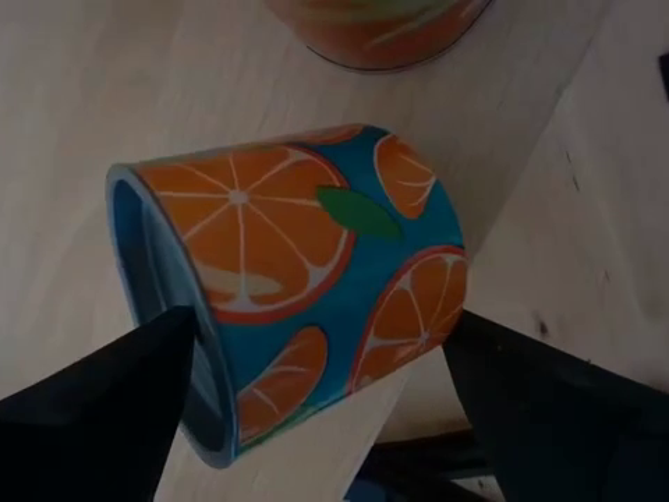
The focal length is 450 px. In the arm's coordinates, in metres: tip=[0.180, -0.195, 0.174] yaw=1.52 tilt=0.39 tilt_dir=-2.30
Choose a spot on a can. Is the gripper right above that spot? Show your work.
Can: pixel (289, 232)
Where the gripper would land: (328, 334)
Error right in the picture ≈ -0.002 m
Error up in the picture ≈ 0.026 m
Picture right, in the arm's axes = (cos(yaw), sin(yaw)) = (cos(1.52), sin(1.52)) = (0.051, 0.999)
Picture up, in the arm's axes = (-sin(yaw), cos(yaw)) = (-0.999, 0.051)
Move = error right × picture right + error up × picture up = -0.002 × (0.051, 0.999) + 0.026 × (-0.999, 0.051) = (-0.026, -0.001) m
Goal = tip + move = (0.180, -0.195) + (-0.026, -0.001) = (0.154, -0.196) m
Length of the move = √((-0.026)² + (-0.001)²) = 0.026 m
Lined up (within 0.02 m)? 0.026 ≥ 0.02, so no
